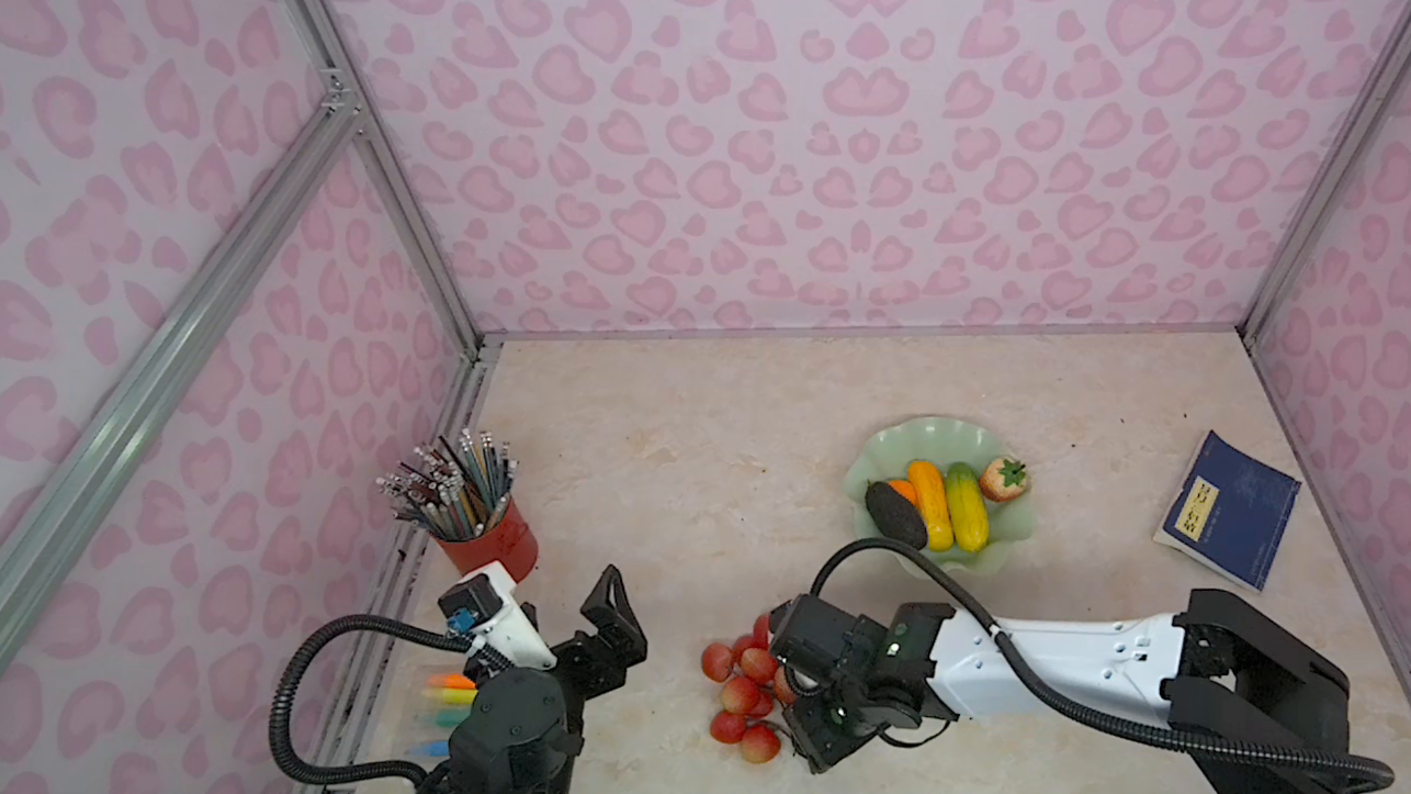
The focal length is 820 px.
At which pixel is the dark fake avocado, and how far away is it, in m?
(885, 504), 0.965 m
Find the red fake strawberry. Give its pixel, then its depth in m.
(1005, 478), 0.964 m
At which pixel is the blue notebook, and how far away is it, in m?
(1232, 507), 1.025 m
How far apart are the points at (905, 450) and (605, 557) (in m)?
0.40
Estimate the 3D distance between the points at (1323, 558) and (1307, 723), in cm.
61.6
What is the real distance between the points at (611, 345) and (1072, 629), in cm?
87.3
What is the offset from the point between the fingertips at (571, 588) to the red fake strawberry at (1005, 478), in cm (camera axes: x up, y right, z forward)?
7.7, 44.0, 23.3
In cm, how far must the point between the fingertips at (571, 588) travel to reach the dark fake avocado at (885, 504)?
38.3
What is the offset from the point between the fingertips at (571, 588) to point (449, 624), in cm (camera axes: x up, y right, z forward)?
0.8, -4.1, -14.9
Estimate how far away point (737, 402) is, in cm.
115.3
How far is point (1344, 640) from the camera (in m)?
0.93
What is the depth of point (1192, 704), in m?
0.46
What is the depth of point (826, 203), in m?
1.10
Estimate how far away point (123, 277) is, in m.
0.67
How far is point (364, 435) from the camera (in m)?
1.02
